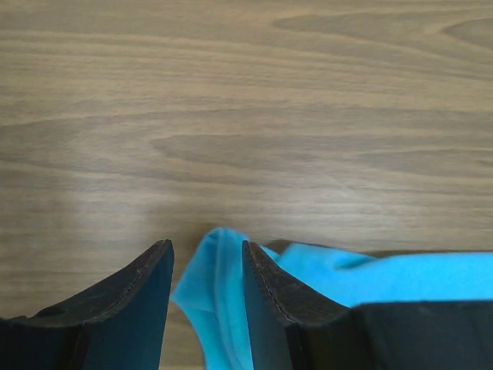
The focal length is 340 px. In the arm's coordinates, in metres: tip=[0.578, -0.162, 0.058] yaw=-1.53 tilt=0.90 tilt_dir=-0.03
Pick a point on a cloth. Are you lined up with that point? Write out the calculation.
Cloth: at (209, 292)
Where the gripper would land if it went straight down: (204, 242)
Gap right in the image ≈ 0.003 m
Gap up in the image ≈ -0.027 m
Image right, in the arm's axes = (cos(yaw), sin(yaw)) = (cos(-1.53), sin(-1.53)) = (0.041, -0.999)
Image up, in the arm's axes = (-sin(yaw), cos(yaw)) = (0.999, 0.041)
Move = gap right × image right + gap up × image up = 0.003 × (0.041, -0.999) + (-0.027) × (0.999, 0.041) = (-0.027, -0.004) m
New position = tip + move = (0.578, -0.162) + (-0.027, -0.004) = (0.551, -0.166) m
Distance to move = √((-0.027)² + (-0.004)²) = 0.027 m
Lined up (within 0.02 m)? 0.027 ≥ 0.02, so no
